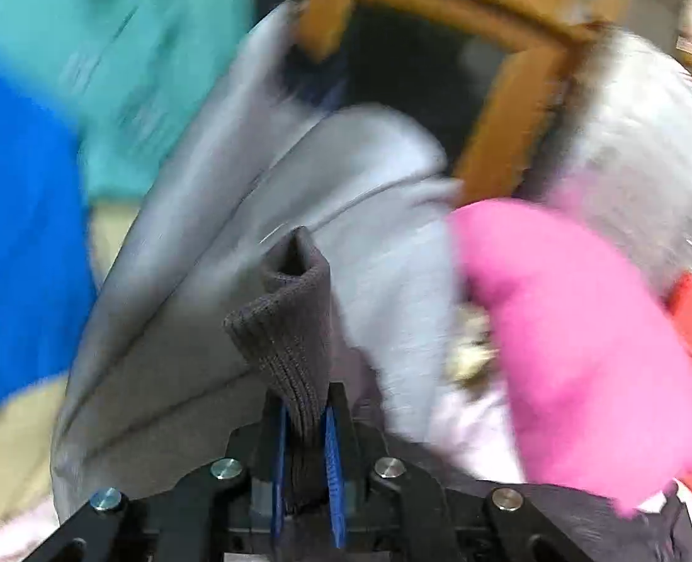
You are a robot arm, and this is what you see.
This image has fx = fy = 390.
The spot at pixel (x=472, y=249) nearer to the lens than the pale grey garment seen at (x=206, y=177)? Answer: No
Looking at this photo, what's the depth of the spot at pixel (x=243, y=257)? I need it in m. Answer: 0.274 meters
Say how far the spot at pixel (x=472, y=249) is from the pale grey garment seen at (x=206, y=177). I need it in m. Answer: 0.245 meters
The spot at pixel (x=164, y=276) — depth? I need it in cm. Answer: 23.2 centimeters
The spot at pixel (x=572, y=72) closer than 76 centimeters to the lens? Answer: Yes
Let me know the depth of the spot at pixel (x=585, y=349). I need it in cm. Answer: 26.5 centimeters
